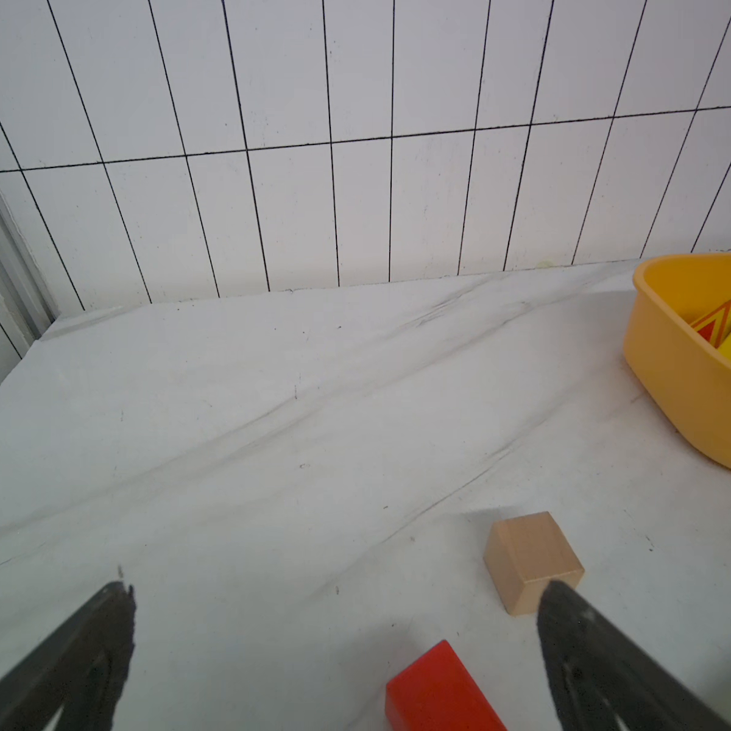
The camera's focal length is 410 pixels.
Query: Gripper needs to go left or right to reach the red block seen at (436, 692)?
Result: The red block seen at (436, 692)? right.
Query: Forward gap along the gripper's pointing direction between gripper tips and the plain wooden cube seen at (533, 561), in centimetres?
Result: I'd say 6.2 centimetres.
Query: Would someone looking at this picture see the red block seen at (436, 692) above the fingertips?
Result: No.
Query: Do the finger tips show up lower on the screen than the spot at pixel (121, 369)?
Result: Yes.
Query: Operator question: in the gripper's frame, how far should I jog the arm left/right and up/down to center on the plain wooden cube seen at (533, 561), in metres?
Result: The in-plane displacement from the gripper axis to the plain wooden cube seen at (533, 561) amounts to 0.092 metres right and 0.064 metres down.
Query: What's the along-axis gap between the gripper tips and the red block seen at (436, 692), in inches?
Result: Looks like 0.7 inches.
